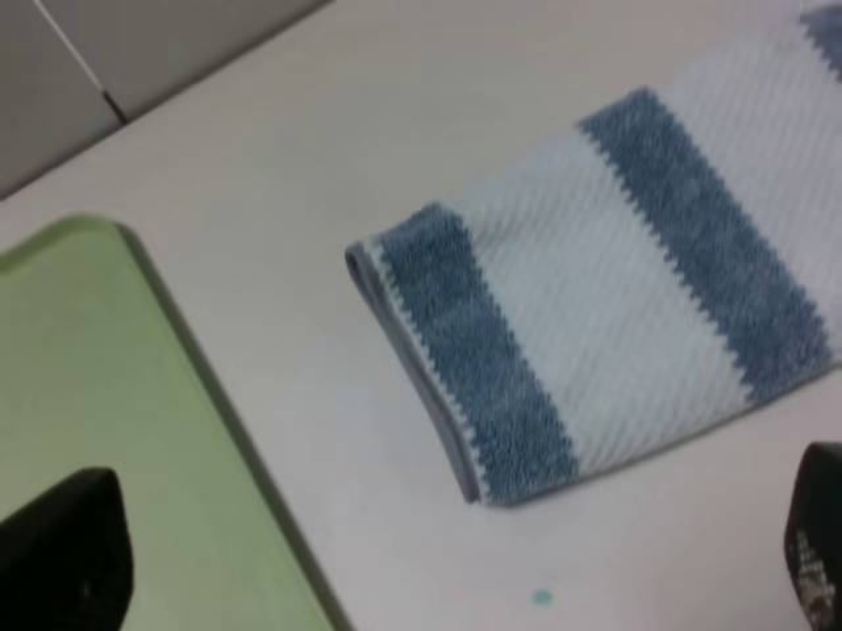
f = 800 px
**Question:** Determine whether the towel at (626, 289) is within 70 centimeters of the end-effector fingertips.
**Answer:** yes

